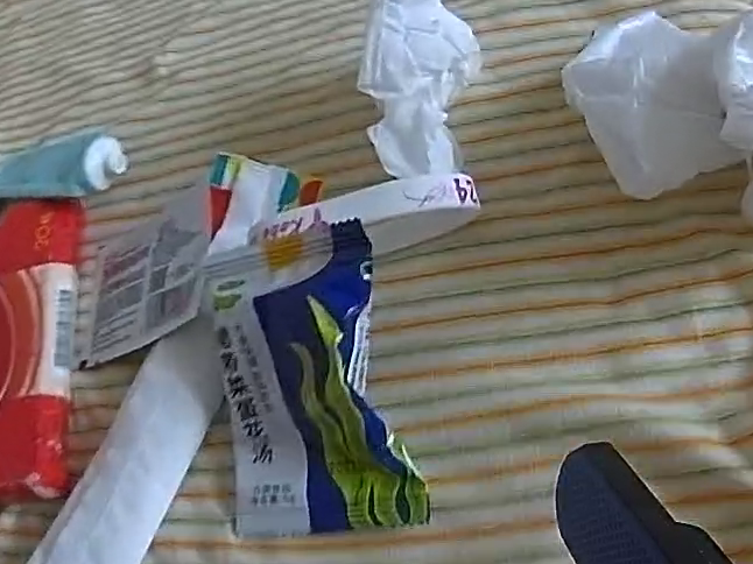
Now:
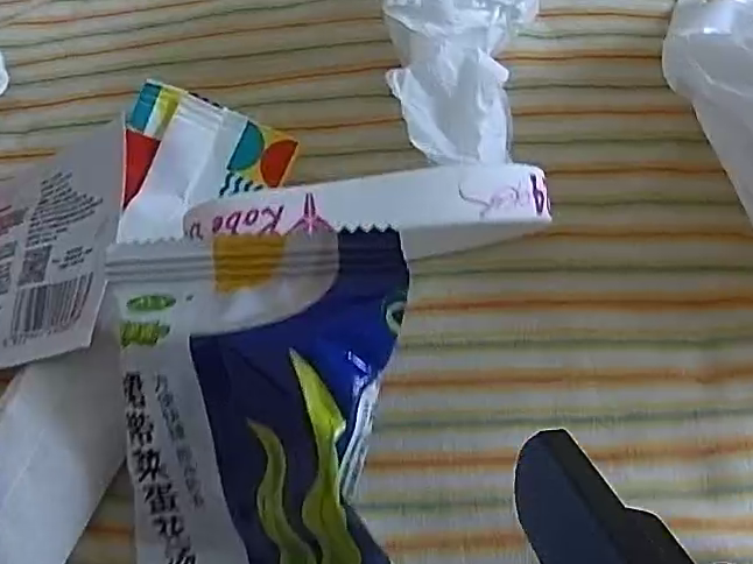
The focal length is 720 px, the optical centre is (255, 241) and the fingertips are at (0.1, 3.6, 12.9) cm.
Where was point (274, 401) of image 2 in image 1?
[302, 328]
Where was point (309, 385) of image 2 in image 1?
[320, 314]
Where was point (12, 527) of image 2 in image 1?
[151, 445]
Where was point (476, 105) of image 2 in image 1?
[424, 140]
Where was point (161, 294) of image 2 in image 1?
[236, 279]
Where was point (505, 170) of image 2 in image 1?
[438, 177]
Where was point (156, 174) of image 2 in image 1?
[232, 212]
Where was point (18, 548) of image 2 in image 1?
[156, 458]
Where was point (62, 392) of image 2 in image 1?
[179, 352]
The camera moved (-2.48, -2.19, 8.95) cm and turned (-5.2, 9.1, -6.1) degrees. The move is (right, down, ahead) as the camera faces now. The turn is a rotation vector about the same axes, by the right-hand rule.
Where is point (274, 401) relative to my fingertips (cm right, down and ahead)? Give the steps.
Match in image 1: (302, 328)
Lens distortion: small
Corrected for the turn = (302, 328) rotated by (5.2, -9.1, 6.1) degrees = (182, 261)
Disparity in y = 261 - 401 = -140 px
Pixels from centre = 261 - 241 = 20 px
Depth = (focal length × move down - pixels from centre × move ahead) / disparity = (720 × (-2.19) - 20 × 8.95) / (-140) = (-1576.8 - 179) / (-140) = -1755.8 / (-140) = 12.5 cm
Right of the camera = (x - centre x) × depth / focal length = (274 - 255) × 12.5 / 720 = 0.3 cm
Down from the camera = (y - centre y) × depth / focal length = (401 - 241) × 12.5 / 720 = 2.8 cm
Offset = (right, down, depth) - fingertips = (0.3, 2.8, 12.5) - (0.1, 3.6, 12.9) = (0.2, -0.8, -0.4) cm
Is that point where the fingertips would close? yes
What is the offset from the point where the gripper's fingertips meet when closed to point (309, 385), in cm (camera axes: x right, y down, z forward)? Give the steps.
Match in image 1: (320, 314)
Lens distortion: small
Corrected for the turn = (320, 314) rotated by (5.2, -9.1, 6.1) degrees = (201, 249)
Disparity in y = 249 - 385 = -136 px
Pixels from centre = 249 - 241 = 8 px
Depth = (focal length × move down - pixels from centre × move ahead) / disparity = (720 × (-2.19) - 8 × 8.95) / (-136) = (-1576.8 - 71.6) / (-136) = -1648.4 / (-136) = 12.1 cm
Right of the camera = (x - centre x) × depth / focal length = (309 - 255) × 12.1 / 720 = 0.9 cm
Down from the camera = (y - centre y) × depth / focal length = (385 - 241) × 12.1 / 720 = 2.4 cm
Offset = (right, down, depth) - fingertips = (0.9, 2.4, 12.1) - (0.1, 3.6, 12.9) = (0.8, -1.2, -0.8) cm
Is that point where the fingertips would close? maybe
